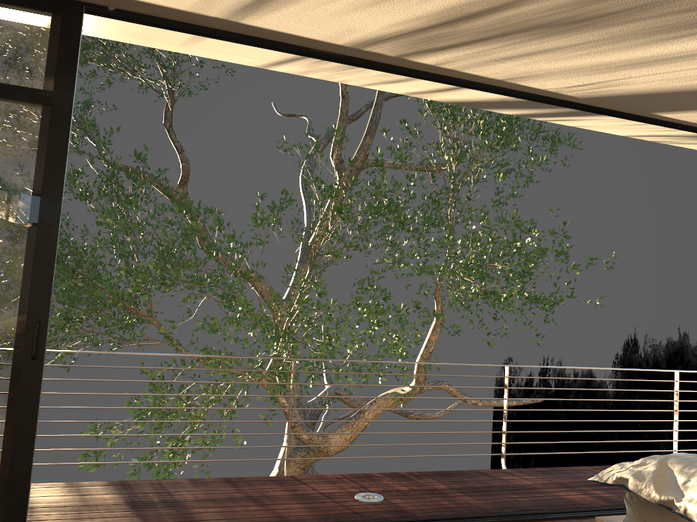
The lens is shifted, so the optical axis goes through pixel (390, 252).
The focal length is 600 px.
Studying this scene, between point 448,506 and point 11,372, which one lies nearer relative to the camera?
point 11,372

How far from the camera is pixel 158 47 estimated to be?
3639 millimetres

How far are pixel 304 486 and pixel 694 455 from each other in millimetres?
2253

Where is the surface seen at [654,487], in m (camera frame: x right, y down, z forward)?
(1.08, 0.97, 2.47)

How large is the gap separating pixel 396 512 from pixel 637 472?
4.64ft

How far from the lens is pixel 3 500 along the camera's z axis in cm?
259

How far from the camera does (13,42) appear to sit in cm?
272

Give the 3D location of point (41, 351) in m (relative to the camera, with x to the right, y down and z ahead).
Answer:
(-1.55, 0.44, 2.67)

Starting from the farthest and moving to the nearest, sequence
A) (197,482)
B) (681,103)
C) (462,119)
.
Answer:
1. (462,119)
2. (197,482)
3. (681,103)

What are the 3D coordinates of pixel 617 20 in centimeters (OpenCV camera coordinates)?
(85, -87, 226)

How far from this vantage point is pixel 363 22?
104 inches

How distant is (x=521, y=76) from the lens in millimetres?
3236

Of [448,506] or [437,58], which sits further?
[448,506]

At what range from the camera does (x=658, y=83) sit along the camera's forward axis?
3.06 meters

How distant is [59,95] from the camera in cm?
276

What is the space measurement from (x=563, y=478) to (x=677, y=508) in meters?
2.04

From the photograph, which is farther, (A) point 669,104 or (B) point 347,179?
(B) point 347,179

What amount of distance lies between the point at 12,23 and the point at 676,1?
2773 mm

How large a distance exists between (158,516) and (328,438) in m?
8.09

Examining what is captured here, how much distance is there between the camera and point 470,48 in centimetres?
284

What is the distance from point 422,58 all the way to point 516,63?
0.48 meters

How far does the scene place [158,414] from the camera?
703cm

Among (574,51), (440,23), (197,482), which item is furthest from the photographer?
(197,482)
